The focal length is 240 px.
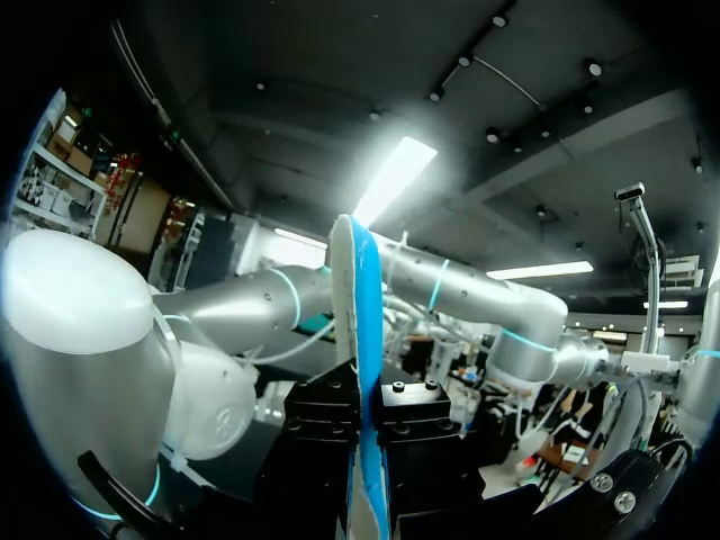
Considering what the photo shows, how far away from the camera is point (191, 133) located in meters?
2.10

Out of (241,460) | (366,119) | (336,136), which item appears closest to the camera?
(241,460)

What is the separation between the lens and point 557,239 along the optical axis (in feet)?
8.47

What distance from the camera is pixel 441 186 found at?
264.6cm

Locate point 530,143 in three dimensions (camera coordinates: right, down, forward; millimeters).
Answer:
(1333, -1090, 1373)

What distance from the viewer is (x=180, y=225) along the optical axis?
312.0 cm

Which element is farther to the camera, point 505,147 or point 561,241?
point 561,241

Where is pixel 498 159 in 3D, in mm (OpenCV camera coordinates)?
(1241, -1109, 1794)

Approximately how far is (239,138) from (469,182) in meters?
3.20

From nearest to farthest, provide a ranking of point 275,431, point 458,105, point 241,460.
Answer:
point 241,460, point 275,431, point 458,105

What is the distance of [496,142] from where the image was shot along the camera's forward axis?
5.541ft

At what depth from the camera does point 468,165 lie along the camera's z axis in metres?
2.15

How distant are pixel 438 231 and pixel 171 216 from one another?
469.7 centimetres

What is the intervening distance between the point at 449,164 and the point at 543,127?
1174 millimetres

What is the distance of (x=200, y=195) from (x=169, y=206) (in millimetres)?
853

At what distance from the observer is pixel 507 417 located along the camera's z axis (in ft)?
4.99

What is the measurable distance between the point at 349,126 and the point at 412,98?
2.645 ft

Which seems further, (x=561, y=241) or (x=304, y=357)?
(x=561, y=241)

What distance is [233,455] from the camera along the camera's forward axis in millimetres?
389

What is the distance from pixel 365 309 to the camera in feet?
0.33

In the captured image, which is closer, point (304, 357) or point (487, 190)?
point (304, 357)

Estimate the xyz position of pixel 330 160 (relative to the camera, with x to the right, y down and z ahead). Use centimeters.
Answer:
(-47.7, -150.5, 279.1)

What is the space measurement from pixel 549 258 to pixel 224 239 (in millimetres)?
4105
